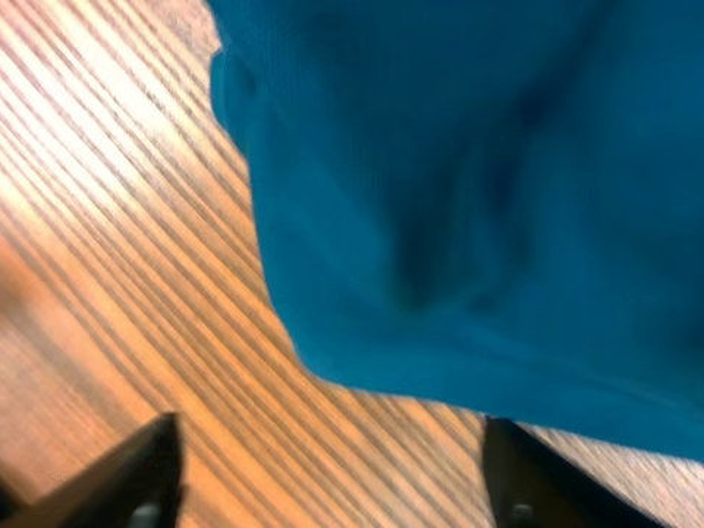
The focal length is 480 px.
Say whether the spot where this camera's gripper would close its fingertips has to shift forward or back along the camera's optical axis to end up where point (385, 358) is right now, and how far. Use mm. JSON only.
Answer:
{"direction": "forward", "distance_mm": 65}

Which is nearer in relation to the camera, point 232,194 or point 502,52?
point 502,52

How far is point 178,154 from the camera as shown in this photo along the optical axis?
16.7 centimetres

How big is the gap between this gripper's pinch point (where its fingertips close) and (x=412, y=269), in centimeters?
5.9

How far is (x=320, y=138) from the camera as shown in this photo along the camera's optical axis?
0.443ft

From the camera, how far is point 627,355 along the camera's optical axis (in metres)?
0.14

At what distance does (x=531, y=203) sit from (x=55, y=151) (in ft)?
0.57

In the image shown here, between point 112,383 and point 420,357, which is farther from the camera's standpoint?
point 112,383

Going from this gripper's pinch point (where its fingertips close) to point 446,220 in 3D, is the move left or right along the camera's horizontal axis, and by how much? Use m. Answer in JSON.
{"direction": "right", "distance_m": 0.029}

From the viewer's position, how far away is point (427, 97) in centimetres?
13.2

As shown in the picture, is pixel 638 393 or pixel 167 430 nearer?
pixel 167 430

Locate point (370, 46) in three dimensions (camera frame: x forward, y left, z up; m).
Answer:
(0.130, -0.005, 0.060)

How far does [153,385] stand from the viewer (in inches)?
7.76

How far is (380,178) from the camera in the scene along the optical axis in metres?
0.13

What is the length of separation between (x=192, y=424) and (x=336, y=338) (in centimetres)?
8.3

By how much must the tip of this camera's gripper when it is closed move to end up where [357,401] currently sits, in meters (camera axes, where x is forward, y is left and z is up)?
(0.081, -0.004, -0.016)

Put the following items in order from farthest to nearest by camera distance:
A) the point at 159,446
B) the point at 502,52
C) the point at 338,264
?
the point at 338,264 > the point at 502,52 > the point at 159,446

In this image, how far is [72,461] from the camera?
222mm

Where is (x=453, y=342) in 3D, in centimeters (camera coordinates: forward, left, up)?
(15.2, -3.2, -2.5)

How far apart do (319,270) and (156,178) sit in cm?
7.2

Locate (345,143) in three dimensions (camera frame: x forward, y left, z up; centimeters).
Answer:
(13.3, 0.2, 3.4)

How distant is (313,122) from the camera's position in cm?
13.4

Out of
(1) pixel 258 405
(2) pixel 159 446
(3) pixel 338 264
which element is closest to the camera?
(2) pixel 159 446

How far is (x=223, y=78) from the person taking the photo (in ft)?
0.50

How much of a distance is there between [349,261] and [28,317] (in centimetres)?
15.5

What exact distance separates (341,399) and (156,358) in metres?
0.08

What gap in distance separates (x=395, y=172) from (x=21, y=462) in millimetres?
237
